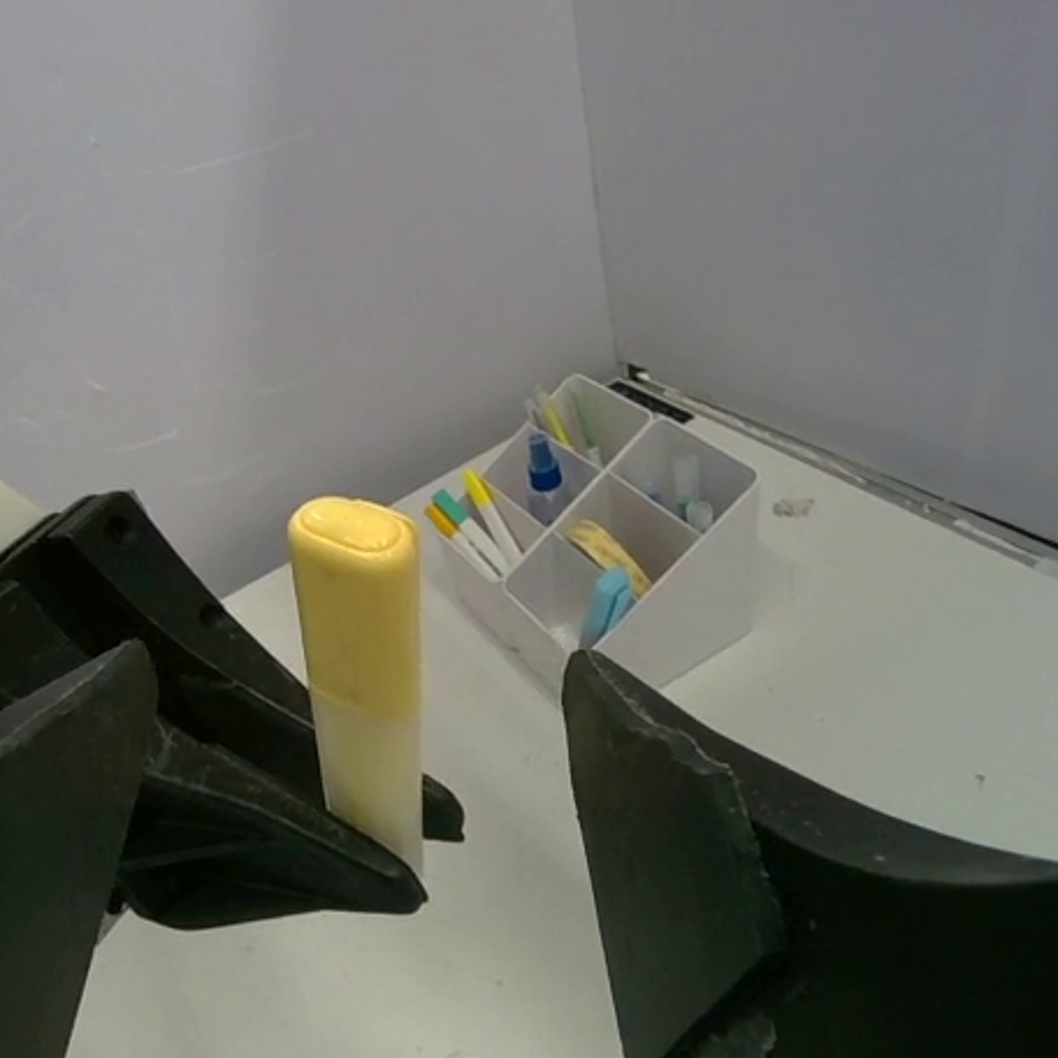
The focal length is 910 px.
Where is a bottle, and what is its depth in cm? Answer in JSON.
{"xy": [546, 486], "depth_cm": 65.2}
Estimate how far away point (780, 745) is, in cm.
55.6
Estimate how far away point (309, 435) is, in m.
0.834
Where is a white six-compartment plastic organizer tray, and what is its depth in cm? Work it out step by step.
Pixel: (697, 609)
Endpoints: (518, 657), (711, 444)
Apparent size = sqrt((711 - 518)**2 + (657 - 444)**2) = 287 px
True size ~ 19.3 cm
Distance = focal length * true size / apparent size = 910 * 19.3 / 287 = 61.2 cm
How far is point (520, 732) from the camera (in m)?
0.615
